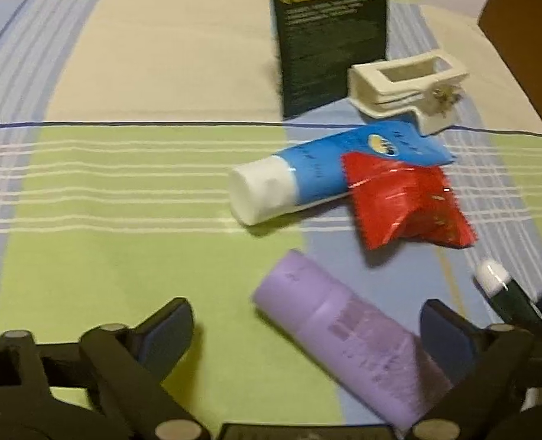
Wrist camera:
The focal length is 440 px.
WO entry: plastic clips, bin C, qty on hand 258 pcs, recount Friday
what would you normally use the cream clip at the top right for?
It's for gripping and holding things, like pegging up laundry.

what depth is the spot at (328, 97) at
10.4 in

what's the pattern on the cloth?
It has blocks of green, cream and blue with thin pale stripes.

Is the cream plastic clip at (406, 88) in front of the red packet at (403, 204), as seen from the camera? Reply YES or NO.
NO

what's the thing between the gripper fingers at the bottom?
It's a purple cylindrical object, like a stick or tube.

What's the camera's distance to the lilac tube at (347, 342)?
6.2 in

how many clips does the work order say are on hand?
The work order lists 258 pcs on hand.

